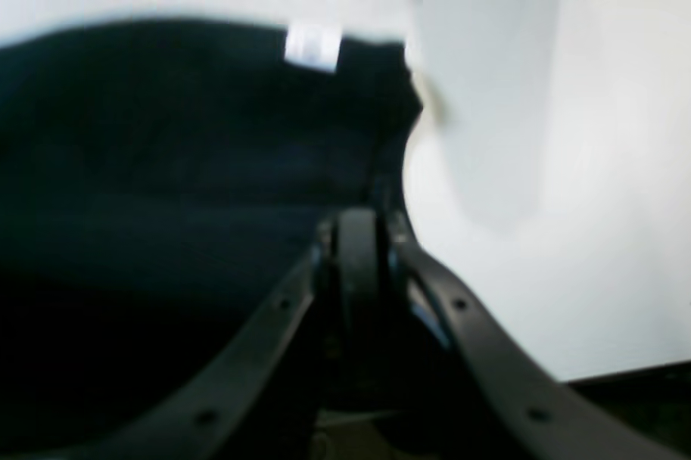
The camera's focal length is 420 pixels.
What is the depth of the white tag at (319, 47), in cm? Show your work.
Actual span ≈ 3.5 cm
Endpoints: (284, 41), (339, 51)
Apparent span = √((339 - 284)² + (51 - 41)²) = 56 px
Distance = focal length × actual span / apparent span = 420 × 3.5 / 56 = 26.2 cm
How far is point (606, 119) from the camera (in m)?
0.31
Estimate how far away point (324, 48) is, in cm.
26.5
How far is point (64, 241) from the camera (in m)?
0.21
